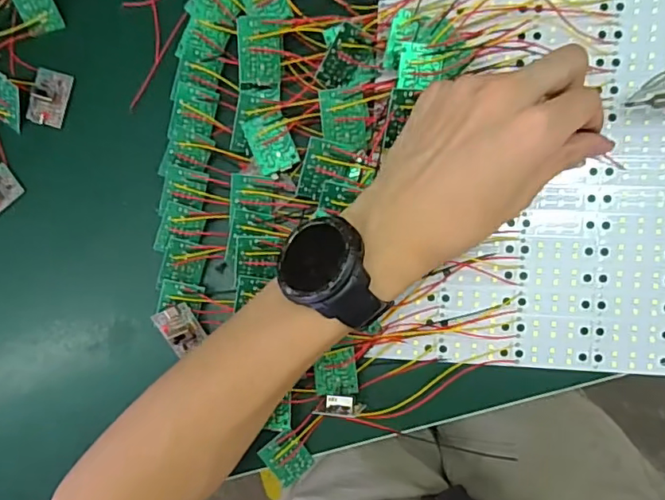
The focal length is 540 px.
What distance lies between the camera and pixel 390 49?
1.111 ft

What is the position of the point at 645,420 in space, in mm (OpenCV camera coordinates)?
(588, 325, 1005)

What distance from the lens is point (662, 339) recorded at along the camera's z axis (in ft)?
1.058

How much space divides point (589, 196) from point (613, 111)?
0.169 ft

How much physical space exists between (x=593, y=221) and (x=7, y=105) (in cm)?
38.9

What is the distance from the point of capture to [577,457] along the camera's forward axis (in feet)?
1.518

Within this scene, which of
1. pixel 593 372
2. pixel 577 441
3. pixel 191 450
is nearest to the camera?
pixel 191 450

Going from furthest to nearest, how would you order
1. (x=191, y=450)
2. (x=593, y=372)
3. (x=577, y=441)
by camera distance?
1. (x=577, y=441)
2. (x=593, y=372)
3. (x=191, y=450)

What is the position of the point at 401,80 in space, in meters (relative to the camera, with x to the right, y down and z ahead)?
(0.040, -0.098, 0.331)

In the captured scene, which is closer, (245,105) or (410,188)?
(410,188)

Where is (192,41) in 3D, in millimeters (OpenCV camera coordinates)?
(-89, -129, 353)

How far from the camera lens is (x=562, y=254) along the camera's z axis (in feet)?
1.093

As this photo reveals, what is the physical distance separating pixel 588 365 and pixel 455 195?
0.146 meters

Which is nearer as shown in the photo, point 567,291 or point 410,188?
point 410,188

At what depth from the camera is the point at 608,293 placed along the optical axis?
0.328 m

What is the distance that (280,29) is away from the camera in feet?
1.121

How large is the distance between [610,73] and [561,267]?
118mm

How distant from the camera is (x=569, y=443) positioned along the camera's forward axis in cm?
46.9

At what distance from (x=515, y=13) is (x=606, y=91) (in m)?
0.072

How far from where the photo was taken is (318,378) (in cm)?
32.9

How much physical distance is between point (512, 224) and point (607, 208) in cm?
5.5

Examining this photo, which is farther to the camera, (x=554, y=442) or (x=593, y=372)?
(x=554, y=442)

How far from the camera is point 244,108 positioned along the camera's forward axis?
1.128 feet
